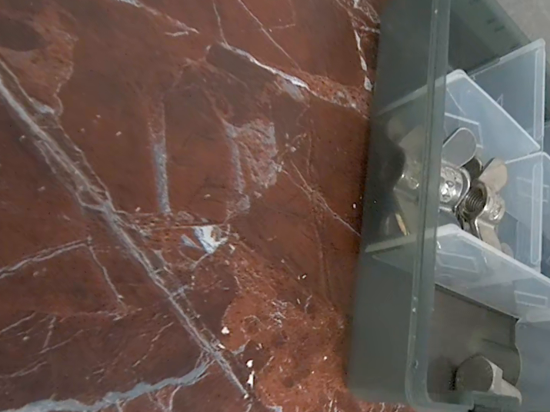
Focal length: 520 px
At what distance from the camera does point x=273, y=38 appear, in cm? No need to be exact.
About 24 cm.

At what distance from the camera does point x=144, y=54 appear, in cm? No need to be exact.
About 21 cm.

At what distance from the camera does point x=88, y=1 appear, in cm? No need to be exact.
About 20 cm.

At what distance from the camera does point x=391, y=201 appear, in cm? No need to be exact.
About 23 cm.

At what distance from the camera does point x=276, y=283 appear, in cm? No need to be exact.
About 22 cm.

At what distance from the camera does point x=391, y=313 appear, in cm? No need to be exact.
About 20 cm.

